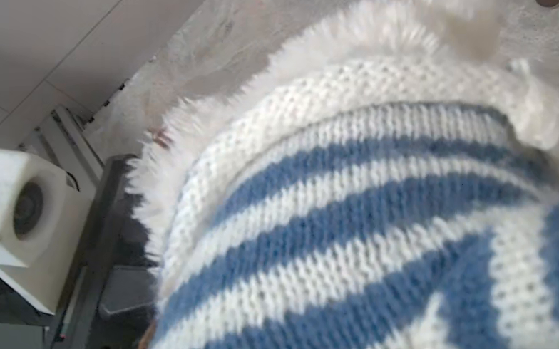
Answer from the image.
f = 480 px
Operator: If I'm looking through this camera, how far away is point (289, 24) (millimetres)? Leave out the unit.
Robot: 586
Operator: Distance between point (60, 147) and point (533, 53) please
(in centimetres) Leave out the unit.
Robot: 59.7
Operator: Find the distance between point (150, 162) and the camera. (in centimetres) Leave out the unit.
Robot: 15.2
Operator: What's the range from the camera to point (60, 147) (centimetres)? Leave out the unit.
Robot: 69.3
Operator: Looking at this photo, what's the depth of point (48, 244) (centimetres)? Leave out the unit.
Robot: 21.5
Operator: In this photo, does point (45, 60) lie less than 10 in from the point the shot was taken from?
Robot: No
